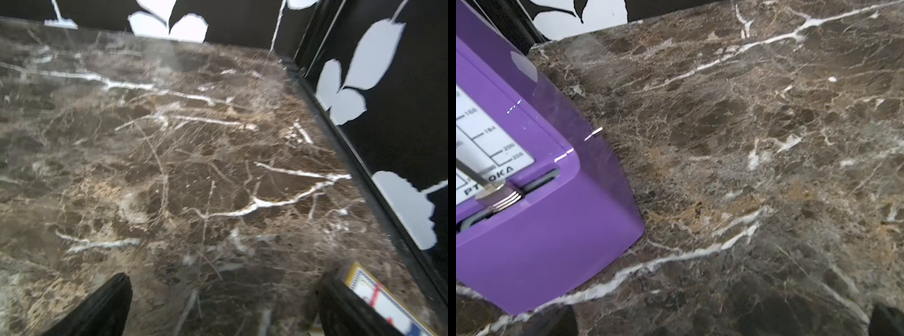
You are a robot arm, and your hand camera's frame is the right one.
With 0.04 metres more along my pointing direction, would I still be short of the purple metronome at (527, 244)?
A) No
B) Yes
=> B) Yes
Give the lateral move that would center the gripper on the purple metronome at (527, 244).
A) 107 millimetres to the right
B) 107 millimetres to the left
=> B) 107 millimetres to the left
